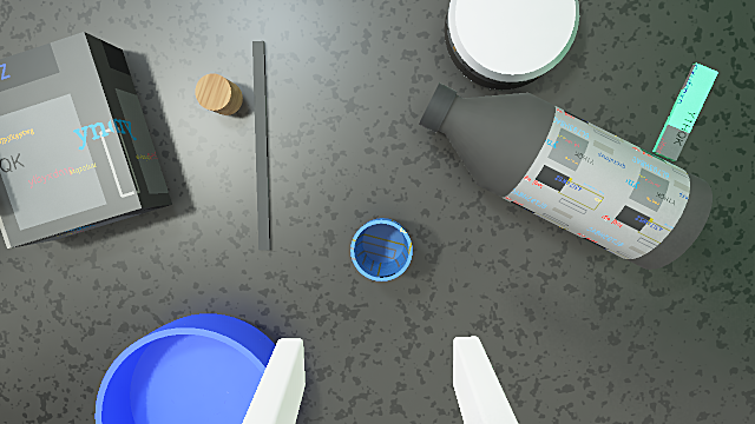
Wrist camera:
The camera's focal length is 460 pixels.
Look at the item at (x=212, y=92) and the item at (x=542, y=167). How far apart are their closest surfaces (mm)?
132

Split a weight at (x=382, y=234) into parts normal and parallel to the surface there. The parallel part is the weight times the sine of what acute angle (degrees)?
0

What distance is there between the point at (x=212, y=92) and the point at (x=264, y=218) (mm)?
97

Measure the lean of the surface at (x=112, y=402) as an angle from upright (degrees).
1

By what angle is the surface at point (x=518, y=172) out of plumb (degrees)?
58

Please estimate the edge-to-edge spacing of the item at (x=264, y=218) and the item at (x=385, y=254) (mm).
68

